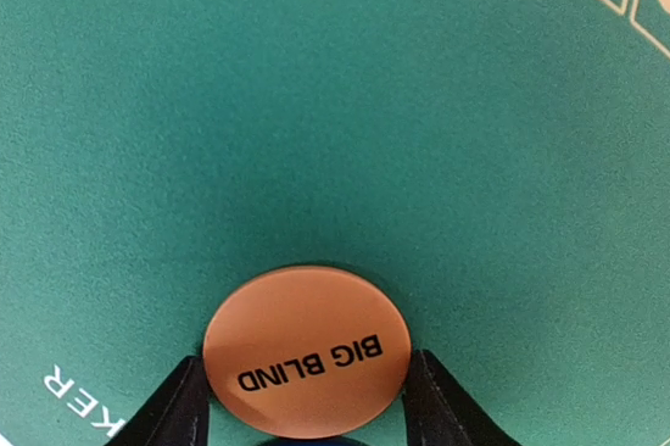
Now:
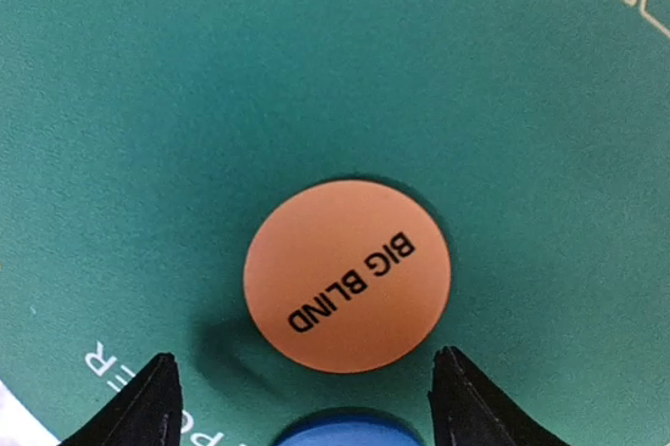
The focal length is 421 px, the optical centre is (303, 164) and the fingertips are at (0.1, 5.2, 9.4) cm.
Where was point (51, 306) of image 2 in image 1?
[8, 328]
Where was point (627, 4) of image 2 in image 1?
[617, 13]
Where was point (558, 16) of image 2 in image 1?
[540, 26]
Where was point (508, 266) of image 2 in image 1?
[477, 295]
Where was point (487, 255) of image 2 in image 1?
[454, 283]
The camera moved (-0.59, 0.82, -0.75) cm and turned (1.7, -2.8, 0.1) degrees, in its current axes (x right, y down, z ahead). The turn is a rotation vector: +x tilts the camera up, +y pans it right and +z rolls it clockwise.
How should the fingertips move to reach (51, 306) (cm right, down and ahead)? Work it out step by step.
Match in image 1: (8, 328)
Lens distortion: too large to triangulate
Depth by eye ≈ 10.3 cm
Right of the camera ≈ -7.4 cm
Down from the camera ≈ 4.2 cm
From the fingertips = (right, down, depth) - fingertips = (-7.4, 4.2, 10.3) - (0.1, 5.2, 9.4) = (-7.5, -1.0, 0.9) cm
Between the fingers? no
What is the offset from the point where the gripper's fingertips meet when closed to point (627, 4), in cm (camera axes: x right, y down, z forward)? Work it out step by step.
Match in image 1: (617, 13)
Lens distortion: too large to triangulate
Depth by eye ≈ 8.8 cm
Right of the camera ≈ 9.2 cm
Down from the camera ≈ -4.5 cm
From the fingertips = (right, down, depth) - fingertips = (9.2, -4.5, 8.8) - (0.1, 5.2, 9.4) = (9.1, -9.7, -0.6) cm
Between the fingers? no
